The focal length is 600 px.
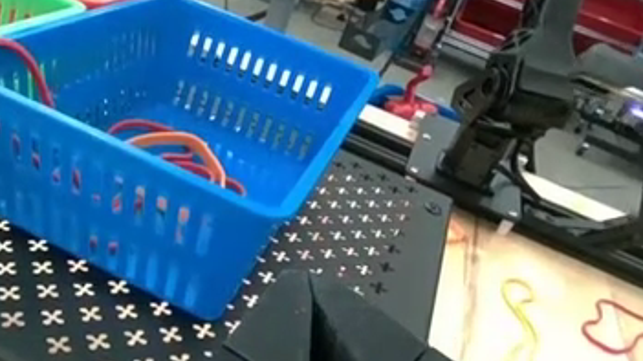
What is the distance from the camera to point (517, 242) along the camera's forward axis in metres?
0.622

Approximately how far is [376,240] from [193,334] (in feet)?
0.360

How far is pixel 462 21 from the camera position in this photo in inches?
156.04

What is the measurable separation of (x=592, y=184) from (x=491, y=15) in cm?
127.3

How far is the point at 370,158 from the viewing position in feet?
2.128

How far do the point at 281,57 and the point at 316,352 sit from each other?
21.5cm

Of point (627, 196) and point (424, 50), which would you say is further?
point (424, 50)

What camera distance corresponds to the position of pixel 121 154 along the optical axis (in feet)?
0.510

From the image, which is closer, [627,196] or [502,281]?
[502,281]

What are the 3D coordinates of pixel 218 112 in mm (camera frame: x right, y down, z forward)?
(-52, -34, 296)

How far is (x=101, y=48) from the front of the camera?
236 millimetres

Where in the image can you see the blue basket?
(160,142)

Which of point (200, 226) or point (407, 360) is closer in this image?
point (407, 360)

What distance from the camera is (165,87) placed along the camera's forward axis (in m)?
0.293

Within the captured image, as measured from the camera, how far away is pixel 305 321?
83 millimetres

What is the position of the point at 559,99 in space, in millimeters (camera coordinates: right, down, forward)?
(219, -74, 580)

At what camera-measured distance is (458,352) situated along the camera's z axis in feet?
1.446

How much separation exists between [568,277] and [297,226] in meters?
0.427
